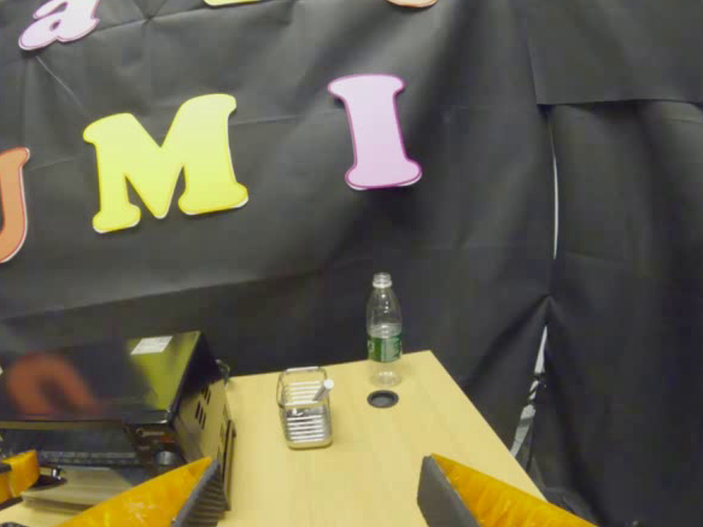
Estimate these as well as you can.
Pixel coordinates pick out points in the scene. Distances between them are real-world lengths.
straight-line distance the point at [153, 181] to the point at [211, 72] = 30.5 centimeters
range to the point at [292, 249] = 81.1 centimeters
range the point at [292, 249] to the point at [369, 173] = 24.7 centimeters
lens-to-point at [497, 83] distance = 81.1 centimeters
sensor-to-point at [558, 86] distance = 75.1 centimeters
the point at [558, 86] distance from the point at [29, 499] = 143.3 centimeters
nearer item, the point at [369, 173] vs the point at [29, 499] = the point at [29, 499]
